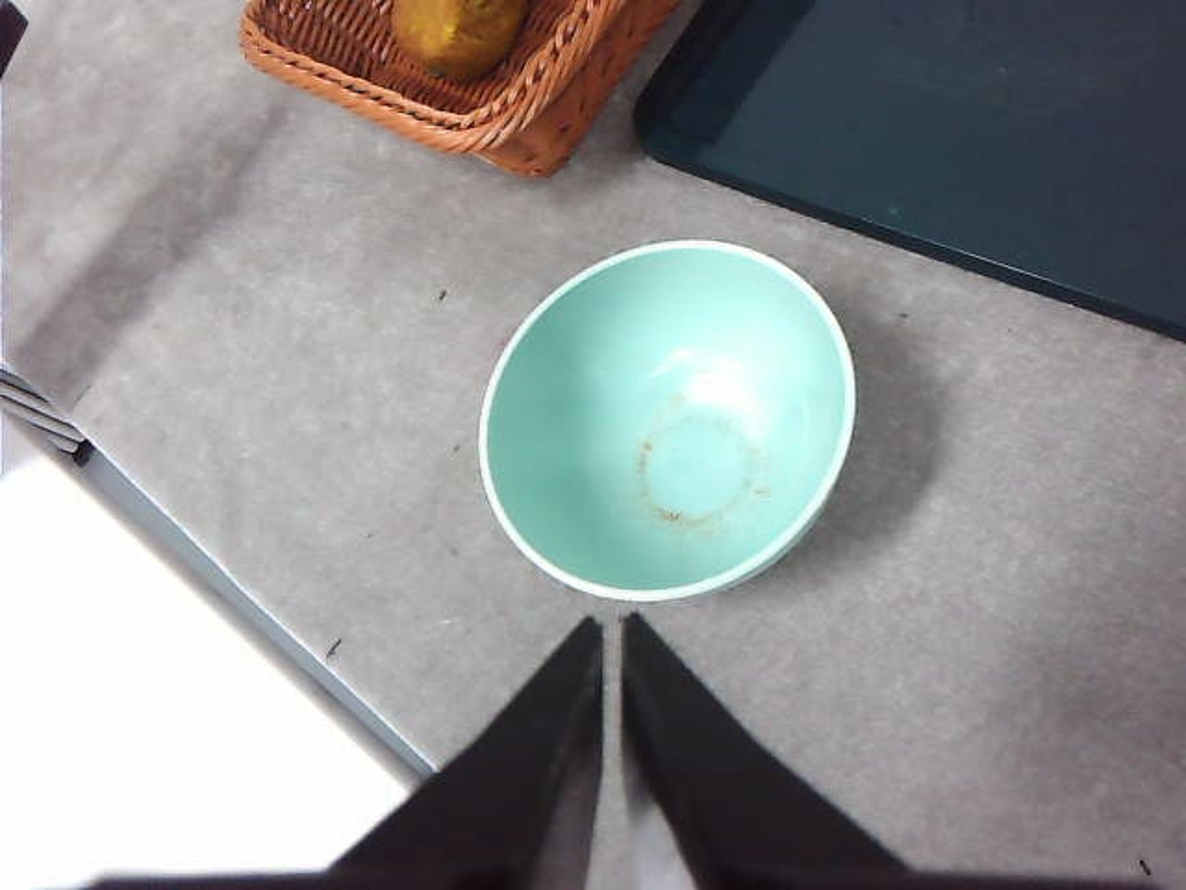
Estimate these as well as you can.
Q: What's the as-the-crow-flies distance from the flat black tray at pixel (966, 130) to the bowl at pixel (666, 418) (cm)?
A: 15.5cm
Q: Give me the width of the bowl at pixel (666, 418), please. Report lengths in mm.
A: 125mm
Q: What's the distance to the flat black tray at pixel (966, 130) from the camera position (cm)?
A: 31.4cm
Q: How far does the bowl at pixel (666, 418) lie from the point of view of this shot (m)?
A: 0.316m
